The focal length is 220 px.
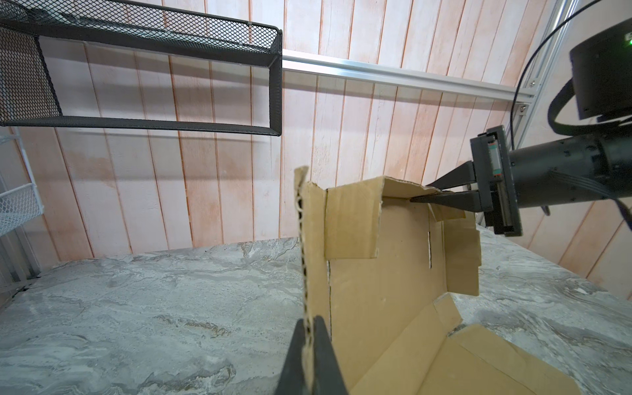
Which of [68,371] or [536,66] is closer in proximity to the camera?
[68,371]

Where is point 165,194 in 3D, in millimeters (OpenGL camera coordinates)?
(-302, 18, -465)

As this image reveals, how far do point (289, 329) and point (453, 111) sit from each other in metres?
0.665

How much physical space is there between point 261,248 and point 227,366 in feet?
0.836

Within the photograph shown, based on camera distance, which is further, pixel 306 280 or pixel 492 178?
pixel 492 178

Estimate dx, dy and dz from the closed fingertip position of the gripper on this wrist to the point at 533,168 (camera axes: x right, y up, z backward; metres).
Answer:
(0.207, 0.081, -0.109)

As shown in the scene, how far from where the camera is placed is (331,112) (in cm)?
51.7

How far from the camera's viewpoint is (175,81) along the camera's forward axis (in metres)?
0.409

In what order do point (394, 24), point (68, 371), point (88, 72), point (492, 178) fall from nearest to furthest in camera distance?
point (492, 178)
point (68, 371)
point (88, 72)
point (394, 24)

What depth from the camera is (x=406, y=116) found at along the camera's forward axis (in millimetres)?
578

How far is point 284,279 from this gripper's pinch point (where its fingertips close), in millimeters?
355

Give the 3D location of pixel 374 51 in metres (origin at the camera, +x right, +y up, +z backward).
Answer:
(0.148, 0.322, -0.500)

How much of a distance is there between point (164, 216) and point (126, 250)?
105 millimetres

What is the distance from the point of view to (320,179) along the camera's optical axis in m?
0.562

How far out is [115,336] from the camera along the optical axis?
30.9 centimetres

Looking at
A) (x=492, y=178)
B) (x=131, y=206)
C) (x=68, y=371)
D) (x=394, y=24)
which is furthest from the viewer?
(x=394, y=24)

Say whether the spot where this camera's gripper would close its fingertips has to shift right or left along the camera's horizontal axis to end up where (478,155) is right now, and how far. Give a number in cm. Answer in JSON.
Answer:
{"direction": "right", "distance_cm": 17.4}

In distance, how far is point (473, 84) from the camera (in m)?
0.547

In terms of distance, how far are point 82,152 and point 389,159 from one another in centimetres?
66.4

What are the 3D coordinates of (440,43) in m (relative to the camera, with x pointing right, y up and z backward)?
(0.320, 0.365, -0.540)

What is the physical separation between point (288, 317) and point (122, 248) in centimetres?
39.0

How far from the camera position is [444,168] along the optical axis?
2.218 feet

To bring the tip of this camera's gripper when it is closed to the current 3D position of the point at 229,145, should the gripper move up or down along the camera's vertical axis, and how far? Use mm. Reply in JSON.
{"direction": "up", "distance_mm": 167}

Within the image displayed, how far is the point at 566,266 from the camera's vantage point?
1.928ft

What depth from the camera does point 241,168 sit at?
0.496 metres

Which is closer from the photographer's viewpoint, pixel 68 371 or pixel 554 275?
pixel 68 371

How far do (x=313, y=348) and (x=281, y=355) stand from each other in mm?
272
